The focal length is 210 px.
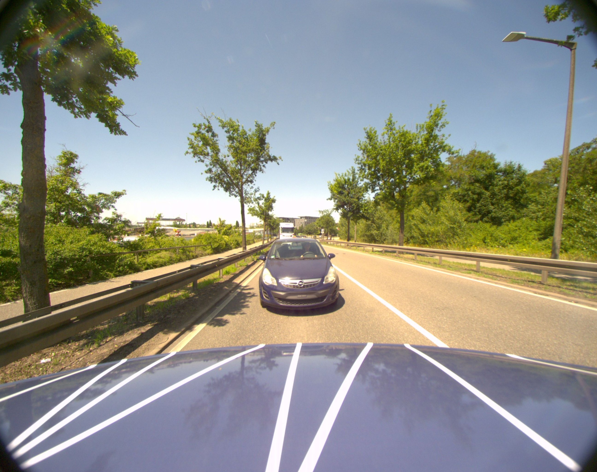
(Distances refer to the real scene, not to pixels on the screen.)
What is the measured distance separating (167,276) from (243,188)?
785 cm

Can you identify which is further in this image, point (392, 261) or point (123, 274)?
point (392, 261)

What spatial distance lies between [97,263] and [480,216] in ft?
97.5

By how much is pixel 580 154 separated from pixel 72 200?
96.6 feet

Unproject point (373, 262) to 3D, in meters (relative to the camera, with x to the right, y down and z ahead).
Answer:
(4.26, 1.40, 12.10)

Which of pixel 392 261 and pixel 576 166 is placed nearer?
pixel 392 261

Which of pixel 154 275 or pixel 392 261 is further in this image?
pixel 392 261

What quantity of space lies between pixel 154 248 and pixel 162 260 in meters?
1.89

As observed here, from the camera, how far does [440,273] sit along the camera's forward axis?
327 inches

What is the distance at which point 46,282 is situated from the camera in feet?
17.8

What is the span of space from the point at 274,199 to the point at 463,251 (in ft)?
62.6

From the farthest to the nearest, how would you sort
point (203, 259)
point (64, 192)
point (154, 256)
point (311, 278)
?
point (203, 259) → point (154, 256) → point (64, 192) → point (311, 278)

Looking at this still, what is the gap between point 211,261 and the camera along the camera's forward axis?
523 inches

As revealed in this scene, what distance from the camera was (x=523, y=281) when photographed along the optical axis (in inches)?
256

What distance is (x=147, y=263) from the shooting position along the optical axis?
944cm

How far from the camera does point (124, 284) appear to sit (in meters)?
6.81

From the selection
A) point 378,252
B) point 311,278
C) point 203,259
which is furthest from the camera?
point 378,252

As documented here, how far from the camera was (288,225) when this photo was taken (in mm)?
37740

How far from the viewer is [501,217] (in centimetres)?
2384

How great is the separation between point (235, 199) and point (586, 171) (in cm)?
2556

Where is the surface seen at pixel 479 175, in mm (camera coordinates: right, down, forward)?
(20802, -7321, 24286)

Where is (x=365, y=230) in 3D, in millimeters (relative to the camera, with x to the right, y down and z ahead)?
(10633, -1246, 33643)

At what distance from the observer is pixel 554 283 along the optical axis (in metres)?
6.37
